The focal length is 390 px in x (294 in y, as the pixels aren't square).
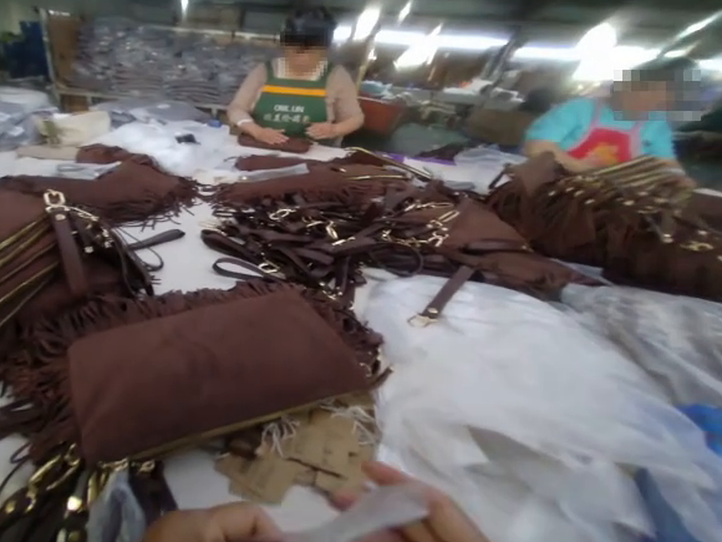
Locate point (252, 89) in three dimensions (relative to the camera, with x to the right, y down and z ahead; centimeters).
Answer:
(-45.4, -106.9, 158.6)

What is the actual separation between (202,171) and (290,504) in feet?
3.612

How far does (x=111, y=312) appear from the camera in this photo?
1.359 ft

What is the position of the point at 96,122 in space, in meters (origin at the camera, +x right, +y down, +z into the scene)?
(-0.909, -0.701, 1.115)

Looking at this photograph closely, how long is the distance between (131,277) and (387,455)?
417 mm

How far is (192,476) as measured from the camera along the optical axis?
1.144ft

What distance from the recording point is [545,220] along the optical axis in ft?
3.162

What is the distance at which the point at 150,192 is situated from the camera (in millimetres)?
821

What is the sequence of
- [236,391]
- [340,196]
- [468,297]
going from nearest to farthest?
[236,391], [468,297], [340,196]

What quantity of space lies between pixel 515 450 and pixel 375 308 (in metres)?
0.245

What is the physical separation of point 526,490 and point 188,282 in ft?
1.579

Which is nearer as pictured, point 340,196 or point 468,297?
point 468,297

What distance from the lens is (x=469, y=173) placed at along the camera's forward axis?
4.993 ft

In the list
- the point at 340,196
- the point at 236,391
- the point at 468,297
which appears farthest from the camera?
the point at 340,196

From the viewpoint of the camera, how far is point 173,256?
2.145ft

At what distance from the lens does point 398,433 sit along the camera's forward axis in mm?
456

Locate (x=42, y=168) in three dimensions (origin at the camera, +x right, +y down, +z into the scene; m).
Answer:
(-0.839, -0.361, 0.816)

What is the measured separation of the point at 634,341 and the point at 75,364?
0.657m

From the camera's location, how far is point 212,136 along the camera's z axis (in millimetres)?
1212

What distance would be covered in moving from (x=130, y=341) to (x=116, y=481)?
150 millimetres

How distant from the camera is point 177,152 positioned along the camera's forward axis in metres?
0.992

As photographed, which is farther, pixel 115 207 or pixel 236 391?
pixel 115 207
